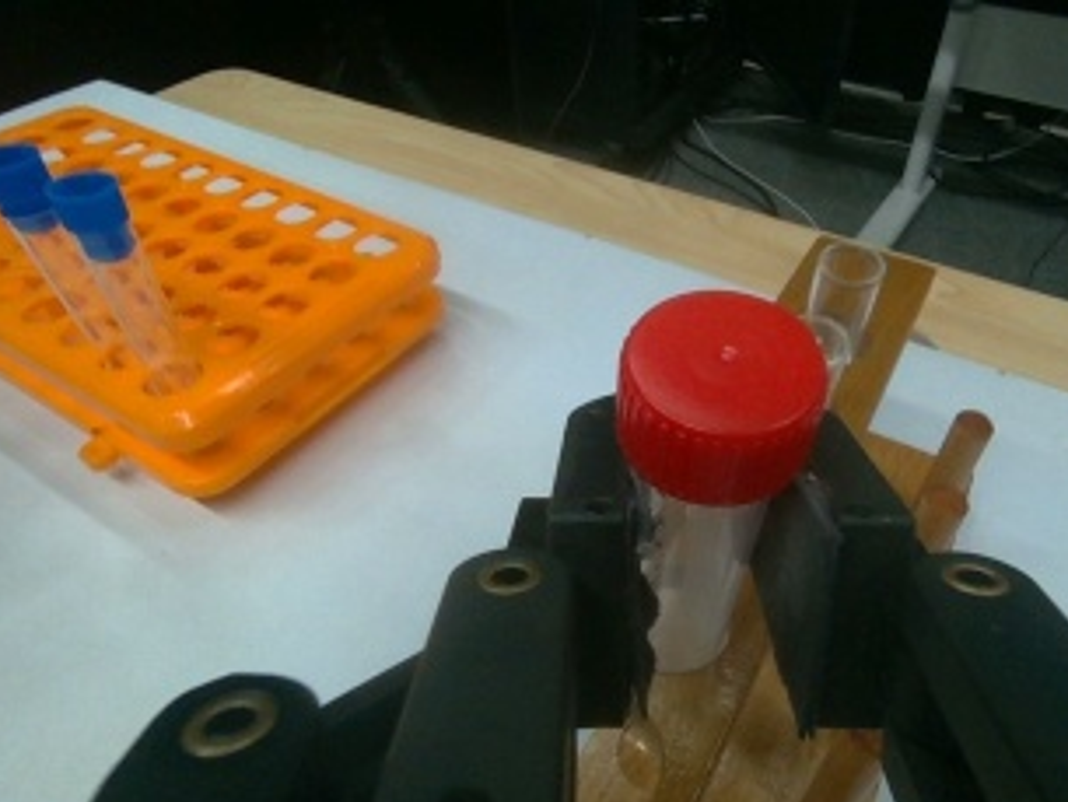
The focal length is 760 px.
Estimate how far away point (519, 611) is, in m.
0.061
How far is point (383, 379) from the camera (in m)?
0.307
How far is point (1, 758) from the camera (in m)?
0.201
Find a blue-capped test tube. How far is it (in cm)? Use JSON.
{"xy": [85, 194], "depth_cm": 19.4}
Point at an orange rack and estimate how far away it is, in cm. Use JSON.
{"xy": [295, 274], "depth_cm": 27.6}
